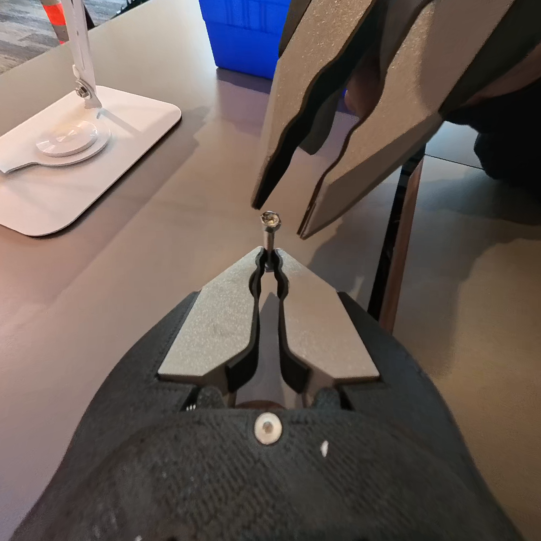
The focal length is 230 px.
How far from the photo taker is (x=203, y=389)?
0.060 m

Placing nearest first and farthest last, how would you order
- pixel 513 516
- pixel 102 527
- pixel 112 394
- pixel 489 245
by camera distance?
pixel 102 527 < pixel 112 394 < pixel 513 516 < pixel 489 245

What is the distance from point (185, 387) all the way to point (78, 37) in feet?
1.167

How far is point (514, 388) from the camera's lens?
0.150 m

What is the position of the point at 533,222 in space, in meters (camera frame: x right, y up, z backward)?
(0.248, 0.045, -0.214)

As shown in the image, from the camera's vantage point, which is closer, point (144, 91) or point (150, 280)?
point (150, 280)

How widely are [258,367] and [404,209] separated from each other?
0.202 m

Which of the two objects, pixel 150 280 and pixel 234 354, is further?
pixel 150 280

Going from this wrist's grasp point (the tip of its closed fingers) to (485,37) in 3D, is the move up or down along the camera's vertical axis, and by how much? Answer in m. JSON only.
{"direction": "up", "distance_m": 0.060}

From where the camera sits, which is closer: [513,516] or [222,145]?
[513,516]

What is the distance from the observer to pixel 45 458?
5.18 inches

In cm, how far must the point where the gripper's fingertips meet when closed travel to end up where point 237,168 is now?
13.9

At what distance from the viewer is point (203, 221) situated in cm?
21.3

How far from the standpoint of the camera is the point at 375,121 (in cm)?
8.5

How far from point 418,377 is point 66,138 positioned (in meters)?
0.368

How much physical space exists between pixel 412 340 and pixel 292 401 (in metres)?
0.096

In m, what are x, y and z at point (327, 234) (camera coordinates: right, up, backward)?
(0.052, 0.033, -0.207)

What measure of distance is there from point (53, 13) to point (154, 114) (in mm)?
1650

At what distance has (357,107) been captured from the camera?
0.142 metres

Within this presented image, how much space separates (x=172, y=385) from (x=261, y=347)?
0.104 m

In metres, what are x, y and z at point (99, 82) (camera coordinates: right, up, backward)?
(-0.247, 0.272, -0.329)

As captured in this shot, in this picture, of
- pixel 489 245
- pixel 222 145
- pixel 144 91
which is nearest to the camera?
pixel 489 245

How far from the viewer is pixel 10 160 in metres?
0.240

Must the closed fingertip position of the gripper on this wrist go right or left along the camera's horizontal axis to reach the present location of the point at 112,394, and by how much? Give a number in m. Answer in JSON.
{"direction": "left", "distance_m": 0.041}

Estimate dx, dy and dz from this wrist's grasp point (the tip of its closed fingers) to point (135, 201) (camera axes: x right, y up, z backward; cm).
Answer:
(-13.2, 5.3, -7.1)

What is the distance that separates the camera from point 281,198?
0.228 meters

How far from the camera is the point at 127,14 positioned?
0.449 metres
